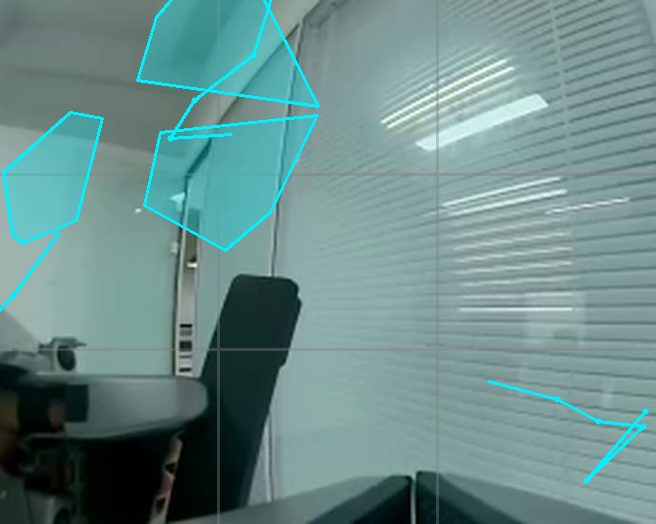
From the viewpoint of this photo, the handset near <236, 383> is 0.20 m away.
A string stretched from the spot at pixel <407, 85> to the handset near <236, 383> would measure 0.76 m.
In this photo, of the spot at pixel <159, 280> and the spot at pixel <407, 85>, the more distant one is the spot at pixel <159, 280>.
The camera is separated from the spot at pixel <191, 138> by 2.84 m.
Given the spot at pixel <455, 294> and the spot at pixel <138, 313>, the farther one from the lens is the spot at pixel <138, 313>.
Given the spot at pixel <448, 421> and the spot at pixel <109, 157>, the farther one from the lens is the spot at pixel <109, 157>.
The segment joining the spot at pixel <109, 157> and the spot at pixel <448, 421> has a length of 3.04 m.
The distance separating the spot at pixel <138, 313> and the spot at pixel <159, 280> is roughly 0.29 m.
